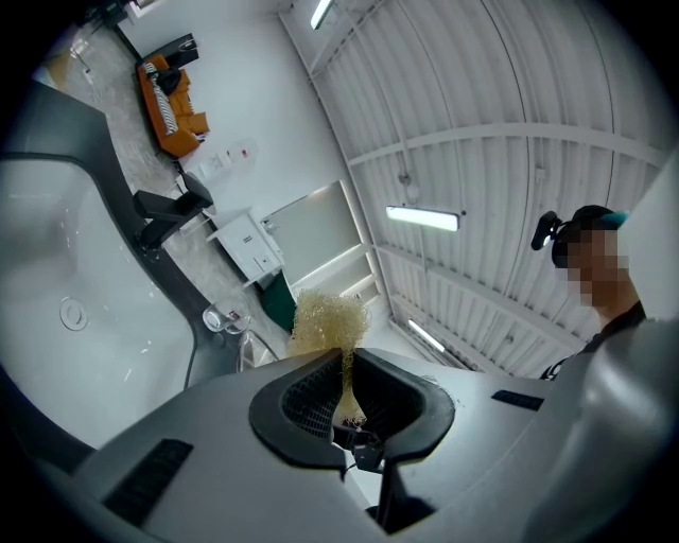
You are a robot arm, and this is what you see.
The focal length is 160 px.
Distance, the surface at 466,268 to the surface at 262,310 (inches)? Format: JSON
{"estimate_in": 130.5}

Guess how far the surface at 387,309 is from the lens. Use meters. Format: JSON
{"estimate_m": 5.191}

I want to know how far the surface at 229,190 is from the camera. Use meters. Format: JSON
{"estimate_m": 2.134}

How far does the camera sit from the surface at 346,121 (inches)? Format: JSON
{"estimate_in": 87.8}

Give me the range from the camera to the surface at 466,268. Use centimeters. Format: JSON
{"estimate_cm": 201.6}

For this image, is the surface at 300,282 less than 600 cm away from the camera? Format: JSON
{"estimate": true}

